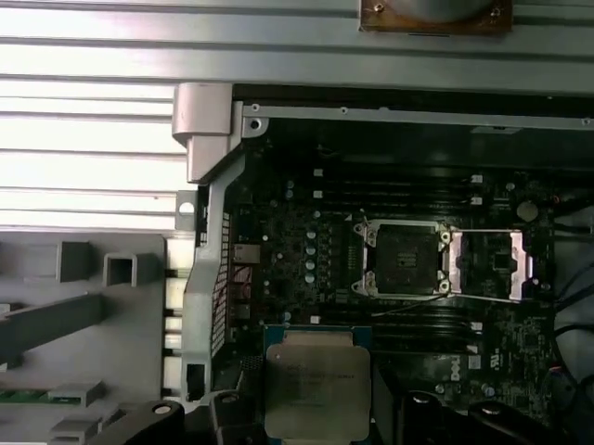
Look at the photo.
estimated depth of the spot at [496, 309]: 35.0 centimetres.
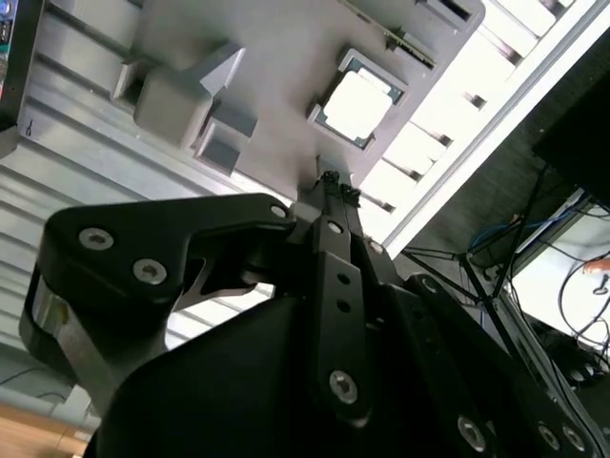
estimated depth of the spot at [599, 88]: 108.3 centimetres.
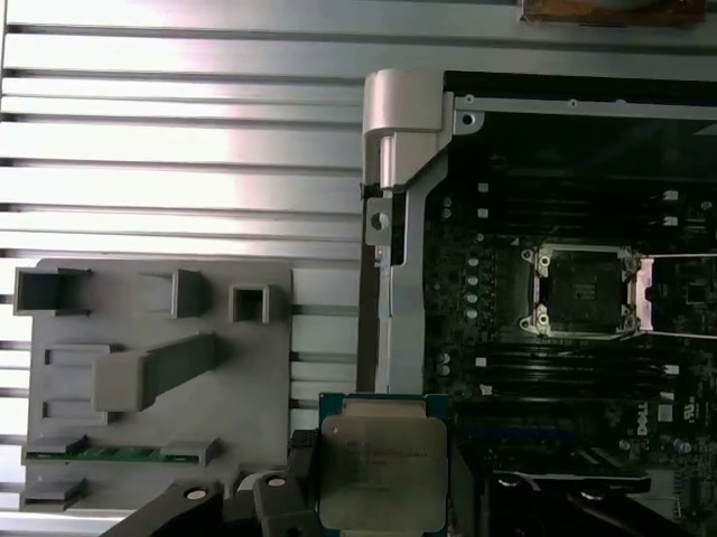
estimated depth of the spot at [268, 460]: 36.8 centimetres.
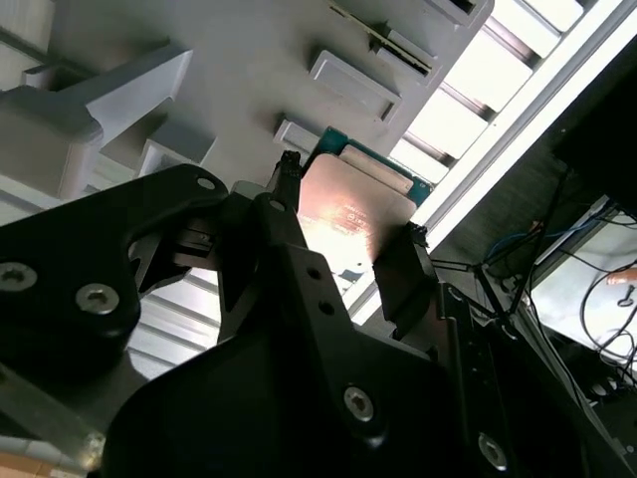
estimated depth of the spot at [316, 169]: 13.4 centimetres.
